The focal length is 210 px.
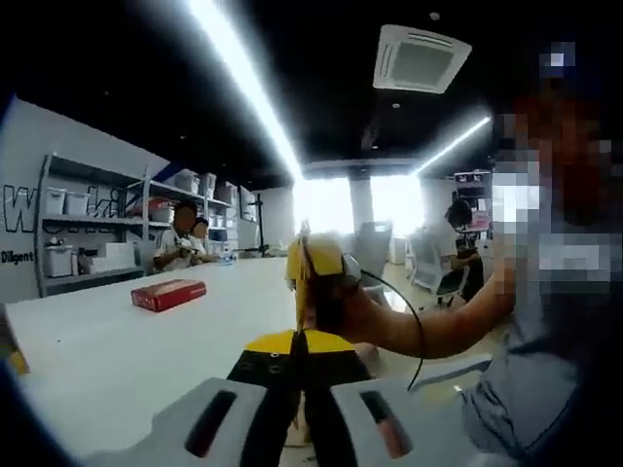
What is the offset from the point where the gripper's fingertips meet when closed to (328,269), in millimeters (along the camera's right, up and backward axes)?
(22, 22, -53)

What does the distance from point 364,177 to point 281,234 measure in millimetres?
2650

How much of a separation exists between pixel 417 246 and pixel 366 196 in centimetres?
345.3

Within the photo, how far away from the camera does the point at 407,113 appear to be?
264.5 centimetres

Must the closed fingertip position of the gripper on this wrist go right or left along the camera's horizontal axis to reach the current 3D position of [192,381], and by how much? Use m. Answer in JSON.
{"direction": "left", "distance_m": 0.150}

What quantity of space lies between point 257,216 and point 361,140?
8.794ft

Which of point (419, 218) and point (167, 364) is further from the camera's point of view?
point (419, 218)

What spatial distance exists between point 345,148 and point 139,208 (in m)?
4.030

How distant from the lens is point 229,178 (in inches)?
197.63

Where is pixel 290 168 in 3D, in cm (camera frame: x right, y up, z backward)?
(-39.6, 166.8, -495.0)

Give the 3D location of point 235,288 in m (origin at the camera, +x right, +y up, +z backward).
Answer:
(-0.288, -0.212, -0.781)

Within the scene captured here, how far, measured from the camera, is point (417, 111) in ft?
8.291

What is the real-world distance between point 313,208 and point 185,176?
3166 millimetres

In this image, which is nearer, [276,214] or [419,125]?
[419,125]

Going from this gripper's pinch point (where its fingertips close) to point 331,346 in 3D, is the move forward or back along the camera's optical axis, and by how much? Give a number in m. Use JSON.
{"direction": "back", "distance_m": 0.032}

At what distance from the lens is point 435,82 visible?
58.36 inches

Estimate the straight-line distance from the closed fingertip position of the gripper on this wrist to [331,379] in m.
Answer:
0.059

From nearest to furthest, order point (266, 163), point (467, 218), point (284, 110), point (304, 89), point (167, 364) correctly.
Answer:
point (167, 364), point (467, 218), point (304, 89), point (284, 110), point (266, 163)

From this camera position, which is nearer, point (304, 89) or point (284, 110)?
point (304, 89)

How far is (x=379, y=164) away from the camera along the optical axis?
15.880 ft

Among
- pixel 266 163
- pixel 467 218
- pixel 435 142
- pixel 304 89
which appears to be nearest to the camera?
pixel 467 218

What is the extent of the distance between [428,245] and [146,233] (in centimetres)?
311.6

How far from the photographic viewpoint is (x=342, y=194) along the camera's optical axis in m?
5.202

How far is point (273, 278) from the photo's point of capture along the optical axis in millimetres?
968

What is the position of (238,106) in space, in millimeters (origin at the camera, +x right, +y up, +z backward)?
(-960, 1840, -2411)

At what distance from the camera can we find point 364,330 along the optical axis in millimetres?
263

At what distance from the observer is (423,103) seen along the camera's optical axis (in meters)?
2.278
